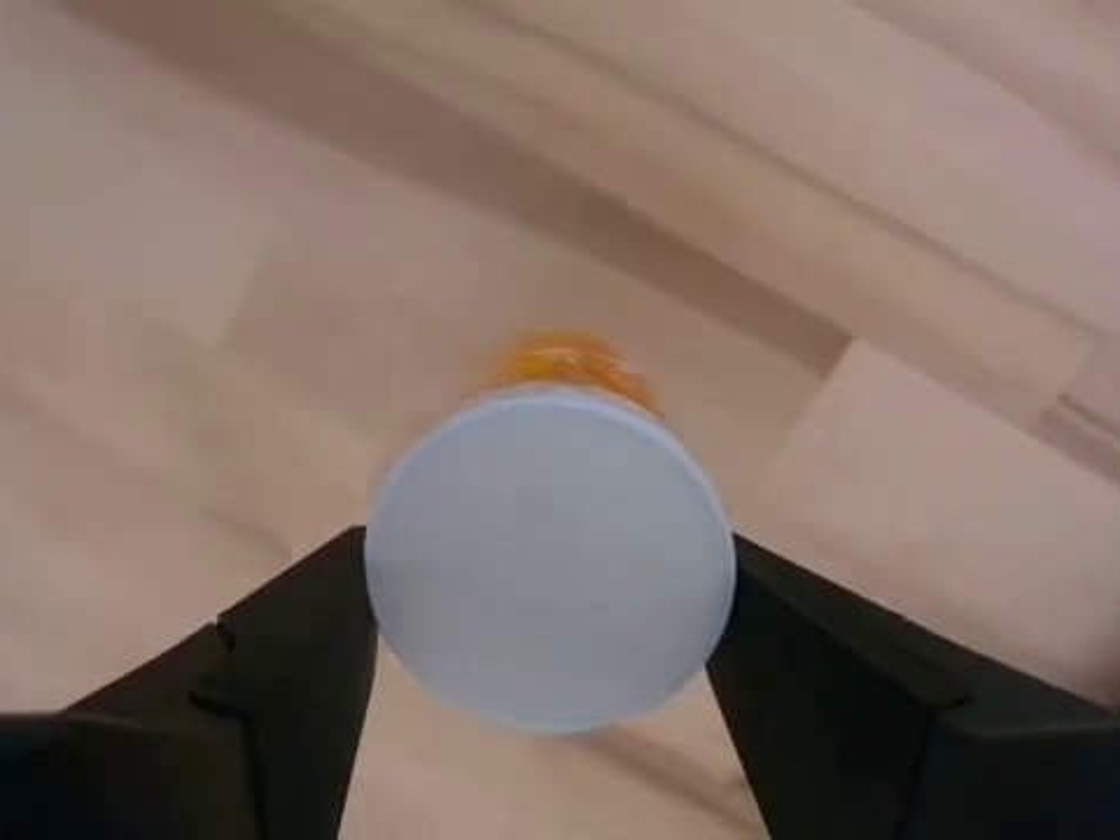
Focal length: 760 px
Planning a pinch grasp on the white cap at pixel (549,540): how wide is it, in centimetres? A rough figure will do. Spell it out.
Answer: Four centimetres.
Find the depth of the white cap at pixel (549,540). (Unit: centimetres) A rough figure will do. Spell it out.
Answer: Nine centimetres.
